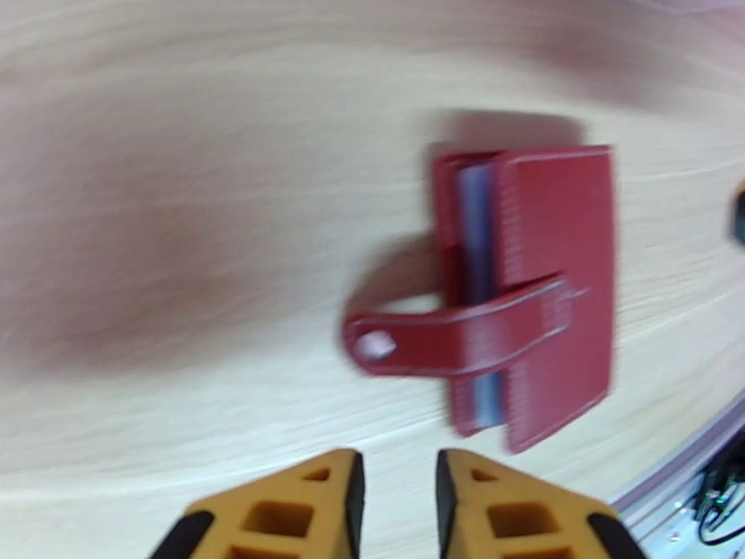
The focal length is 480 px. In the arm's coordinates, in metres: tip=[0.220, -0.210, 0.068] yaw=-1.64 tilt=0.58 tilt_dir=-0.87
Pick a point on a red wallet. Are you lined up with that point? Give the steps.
Red wallet: at (544, 334)
Going straight down, the gripper lands at: (315, 368)
Gap right in the image ≈ 0.070 m
Gap up in the image ≈ 0.009 m
Image right, in the arm's axes = (cos(yaw), sin(yaw)) = (cos(-1.64), sin(-1.64)) = (-0.069, -0.998)
Image up, in the arm's axes = (-sin(yaw), cos(yaw)) = (0.998, -0.069)
Move = gap right × image right + gap up × image up = 0.070 × (-0.069, -0.998) + 0.009 × (0.998, -0.069) = (0.004, -0.070) m
Target = tip + move = (0.220, -0.210) + (0.004, -0.070) = (0.224, -0.280) m
Distance to move = √(0.004² + (-0.070)²) = 0.070 m
Lined up (within 0.02 m)? 0.070 ≥ 0.02, so no
